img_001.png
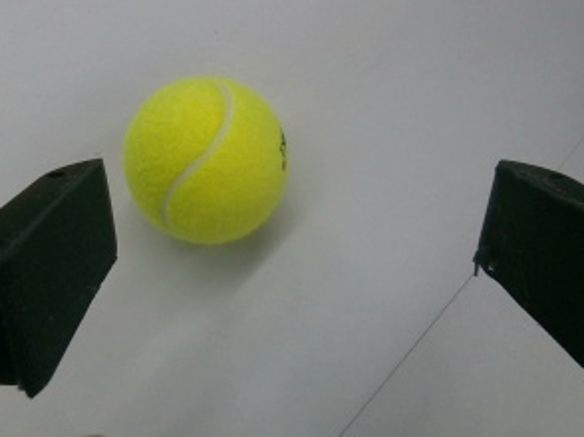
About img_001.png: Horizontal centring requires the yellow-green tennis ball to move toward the right.
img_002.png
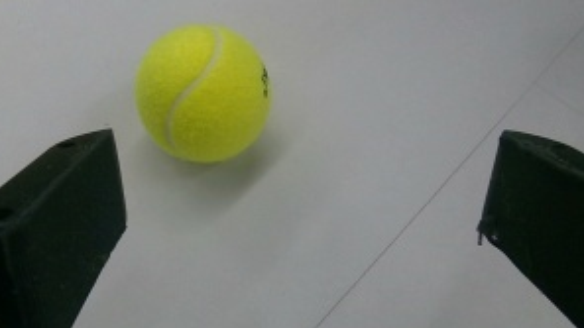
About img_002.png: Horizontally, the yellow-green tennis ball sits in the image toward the left.
